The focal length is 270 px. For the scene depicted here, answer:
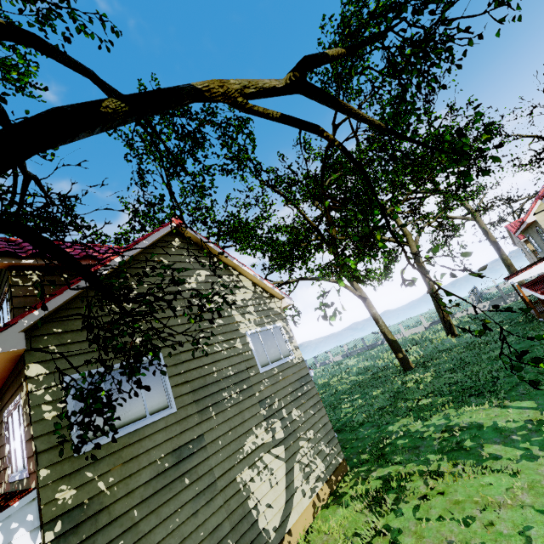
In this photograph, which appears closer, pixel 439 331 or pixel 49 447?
pixel 49 447

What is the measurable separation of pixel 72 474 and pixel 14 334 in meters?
2.62

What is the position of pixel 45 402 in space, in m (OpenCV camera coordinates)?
(-4.03, 2.32, 4.84)

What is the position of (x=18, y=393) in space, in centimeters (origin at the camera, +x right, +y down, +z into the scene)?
(-484, 232, 518)

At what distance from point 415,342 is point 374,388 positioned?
13587 mm

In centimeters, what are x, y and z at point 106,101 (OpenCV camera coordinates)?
(-110, -113, 181)

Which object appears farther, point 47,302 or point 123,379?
point 123,379

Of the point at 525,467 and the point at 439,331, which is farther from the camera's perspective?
the point at 439,331

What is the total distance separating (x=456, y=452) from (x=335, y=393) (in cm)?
1558

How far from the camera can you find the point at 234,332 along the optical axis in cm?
873

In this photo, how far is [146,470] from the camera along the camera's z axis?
540 cm

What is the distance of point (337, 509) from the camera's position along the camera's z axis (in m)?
7.54

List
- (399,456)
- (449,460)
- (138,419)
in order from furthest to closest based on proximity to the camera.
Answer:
1. (399,456)
2. (449,460)
3. (138,419)

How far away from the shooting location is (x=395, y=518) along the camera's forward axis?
6344 millimetres

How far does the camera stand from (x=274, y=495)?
7.02 meters

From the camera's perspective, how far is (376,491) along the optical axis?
299 inches

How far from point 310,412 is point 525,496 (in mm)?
5484

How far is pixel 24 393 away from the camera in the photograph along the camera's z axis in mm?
4836

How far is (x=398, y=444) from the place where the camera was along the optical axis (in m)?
9.76

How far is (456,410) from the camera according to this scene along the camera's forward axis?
1041cm

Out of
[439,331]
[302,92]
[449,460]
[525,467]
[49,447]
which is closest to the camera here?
[302,92]

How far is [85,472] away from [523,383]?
14012mm

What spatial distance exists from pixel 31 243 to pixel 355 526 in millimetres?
8165
